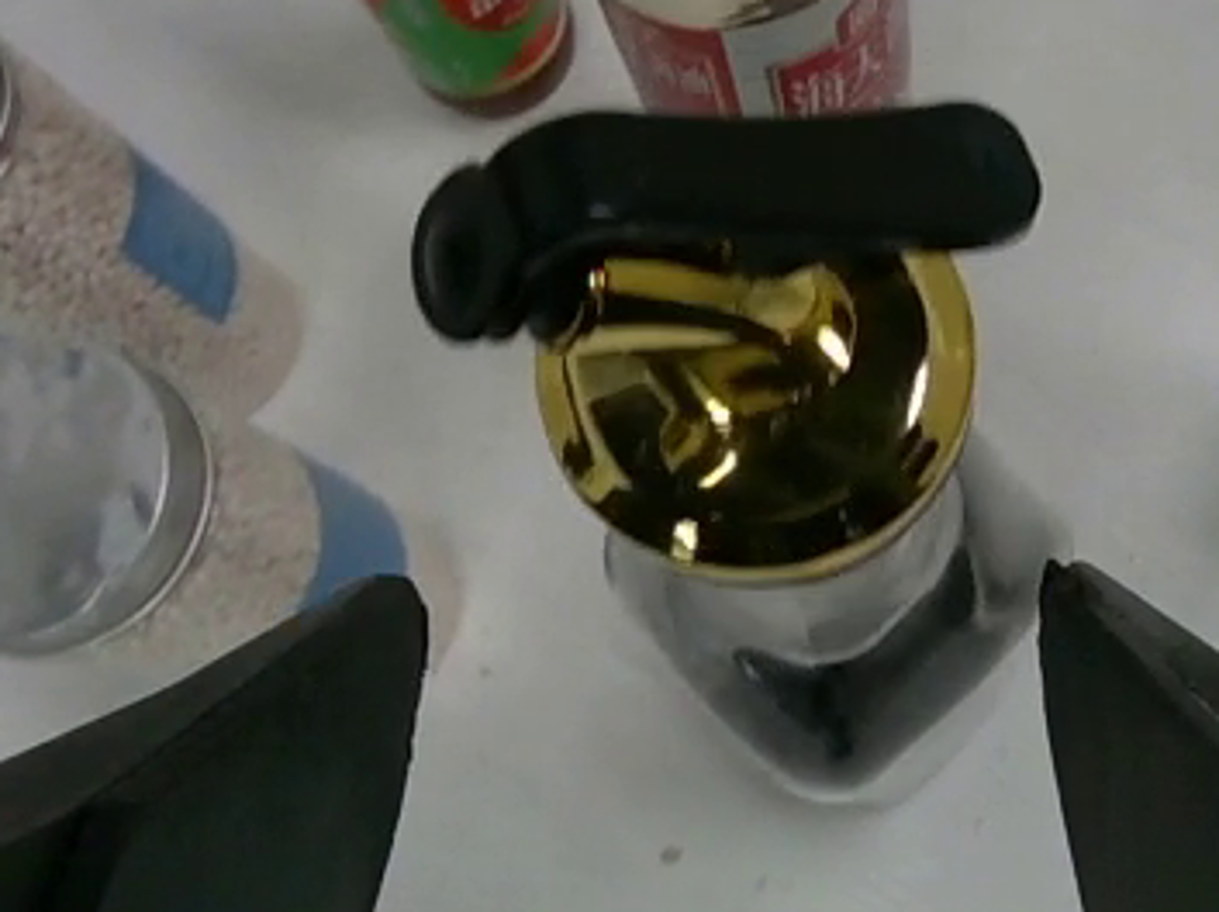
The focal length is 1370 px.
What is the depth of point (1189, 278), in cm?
38.3
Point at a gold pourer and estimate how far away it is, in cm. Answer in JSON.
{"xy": [775, 343], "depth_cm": 9.6}
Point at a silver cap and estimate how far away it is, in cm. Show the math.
Location: (46, 481)
Edge pixels: (43, 350), (43, 654)
Size in pixels = 654 - 350 = 304 px
Real size ≈ 5.5 cm
Depth = focal length * real size / size in pixels = 1370 * 5.5 / 304 = 24.8 cm
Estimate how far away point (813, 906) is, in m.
0.35
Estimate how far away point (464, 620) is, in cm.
37.7
